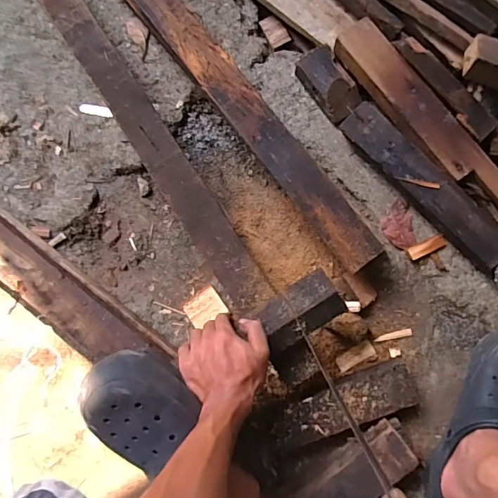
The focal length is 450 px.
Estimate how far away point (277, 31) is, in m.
0.773
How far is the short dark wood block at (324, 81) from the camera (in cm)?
72.7
